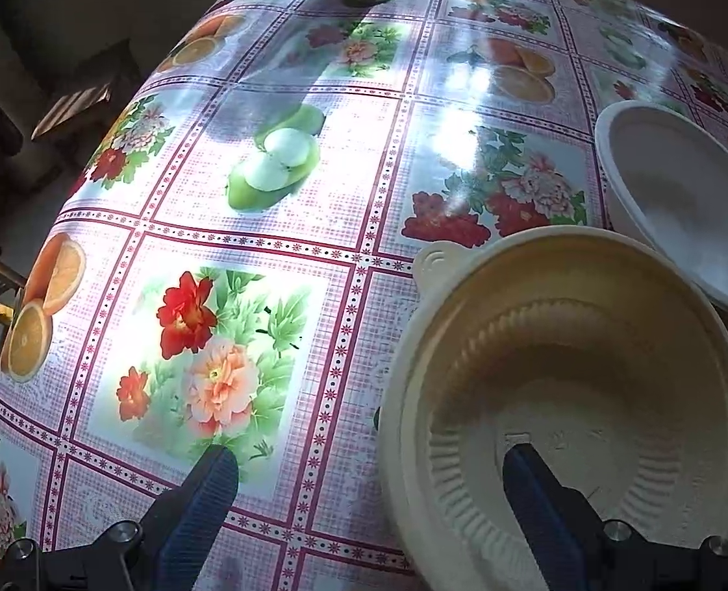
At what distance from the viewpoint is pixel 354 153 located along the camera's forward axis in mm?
206

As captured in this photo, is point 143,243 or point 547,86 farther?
point 547,86

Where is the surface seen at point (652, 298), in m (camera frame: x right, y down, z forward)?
(0.111, -0.002, 0.126)

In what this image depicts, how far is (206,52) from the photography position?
10.09 inches

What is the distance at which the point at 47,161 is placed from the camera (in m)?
1.20

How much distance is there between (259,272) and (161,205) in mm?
76

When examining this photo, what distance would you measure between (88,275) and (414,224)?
0.17m

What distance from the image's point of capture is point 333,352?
6.36 inches

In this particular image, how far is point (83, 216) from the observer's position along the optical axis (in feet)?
0.63

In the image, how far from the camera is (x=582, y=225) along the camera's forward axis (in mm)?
182

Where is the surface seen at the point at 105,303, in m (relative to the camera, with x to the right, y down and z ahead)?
(-0.130, 0.000, 0.172)

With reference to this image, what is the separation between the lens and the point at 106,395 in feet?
0.51

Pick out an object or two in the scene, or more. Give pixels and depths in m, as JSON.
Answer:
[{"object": "flowered tablecloth", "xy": [273, 228], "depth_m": 0.187}, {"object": "cream bowl", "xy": [571, 409], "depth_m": 0.146}]

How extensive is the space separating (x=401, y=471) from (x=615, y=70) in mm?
351

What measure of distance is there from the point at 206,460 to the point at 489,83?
263 millimetres

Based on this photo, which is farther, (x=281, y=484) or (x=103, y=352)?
(x=103, y=352)

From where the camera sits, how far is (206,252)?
18.5 cm

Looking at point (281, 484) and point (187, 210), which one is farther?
point (187, 210)
